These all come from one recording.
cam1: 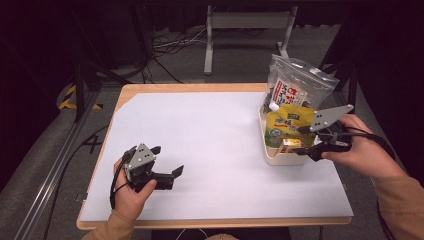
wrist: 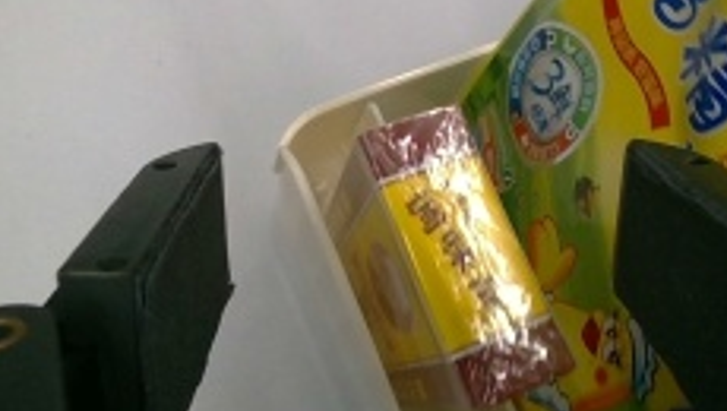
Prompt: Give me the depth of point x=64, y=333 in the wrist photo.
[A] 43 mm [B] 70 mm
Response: [B] 70 mm

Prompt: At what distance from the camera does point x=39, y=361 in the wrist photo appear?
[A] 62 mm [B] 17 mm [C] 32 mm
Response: [A] 62 mm

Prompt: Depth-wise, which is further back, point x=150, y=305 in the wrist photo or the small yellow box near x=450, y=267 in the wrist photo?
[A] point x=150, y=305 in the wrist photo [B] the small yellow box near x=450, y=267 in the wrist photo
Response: [B] the small yellow box near x=450, y=267 in the wrist photo

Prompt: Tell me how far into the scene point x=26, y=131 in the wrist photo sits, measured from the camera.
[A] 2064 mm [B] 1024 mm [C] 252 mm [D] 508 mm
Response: [C] 252 mm

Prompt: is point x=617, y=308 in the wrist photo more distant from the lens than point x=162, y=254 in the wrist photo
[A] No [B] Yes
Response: [B] Yes

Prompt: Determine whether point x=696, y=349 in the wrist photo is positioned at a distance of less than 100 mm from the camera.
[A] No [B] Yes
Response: [B] Yes

